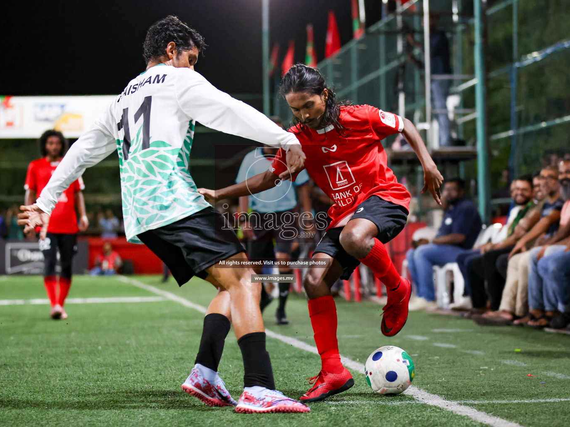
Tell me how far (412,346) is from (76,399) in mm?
3059

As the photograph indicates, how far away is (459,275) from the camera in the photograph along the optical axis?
8740 millimetres

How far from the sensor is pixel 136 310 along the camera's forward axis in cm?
940

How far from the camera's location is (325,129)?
3.98 m

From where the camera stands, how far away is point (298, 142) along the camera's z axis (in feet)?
9.98

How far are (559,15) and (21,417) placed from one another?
37.5 feet

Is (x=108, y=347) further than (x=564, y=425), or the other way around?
(x=108, y=347)

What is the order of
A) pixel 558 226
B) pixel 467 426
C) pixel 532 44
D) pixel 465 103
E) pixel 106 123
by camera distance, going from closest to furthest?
pixel 467 426 < pixel 106 123 < pixel 558 226 < pixel 532 44 < pixel 465 103

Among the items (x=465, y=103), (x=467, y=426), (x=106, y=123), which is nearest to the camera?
(x=467, y=426)

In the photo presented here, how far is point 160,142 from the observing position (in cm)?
330

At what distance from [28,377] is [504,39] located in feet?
40.6

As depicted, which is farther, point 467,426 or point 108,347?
point 108,347

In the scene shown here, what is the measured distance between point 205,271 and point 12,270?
18.0 m

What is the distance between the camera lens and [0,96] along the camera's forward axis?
26292mm

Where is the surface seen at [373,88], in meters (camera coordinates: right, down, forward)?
(2.85, -4.00, 21.60)

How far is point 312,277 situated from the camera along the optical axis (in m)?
3.91

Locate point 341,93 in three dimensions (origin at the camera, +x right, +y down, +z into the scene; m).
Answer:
(2.07, -4.41, 24.76)

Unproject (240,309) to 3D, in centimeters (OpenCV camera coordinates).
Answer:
(-22, 47, 331)

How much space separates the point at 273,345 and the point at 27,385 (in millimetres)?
2332

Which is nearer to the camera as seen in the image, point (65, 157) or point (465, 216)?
point (65, 157)

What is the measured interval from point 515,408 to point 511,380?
852mm

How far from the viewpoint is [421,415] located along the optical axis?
3204 millimetres

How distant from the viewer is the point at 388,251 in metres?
11.2
